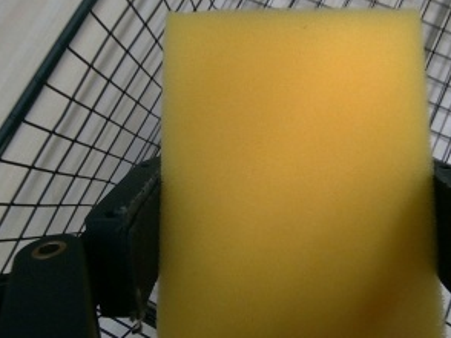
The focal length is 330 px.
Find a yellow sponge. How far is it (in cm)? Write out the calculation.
Position in the image: (298, 226)
Edge pixels: (163, 174), (430, 174)
Size in pixels = 430 - 163 = 267 px
Real size ≈ 6.7 cm
Depth = focal length * real size / size in pixels = 330 * 6.7 / 267 = 8.3 cm
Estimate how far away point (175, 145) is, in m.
0.08
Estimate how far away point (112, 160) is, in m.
0.17
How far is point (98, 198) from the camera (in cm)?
16.3
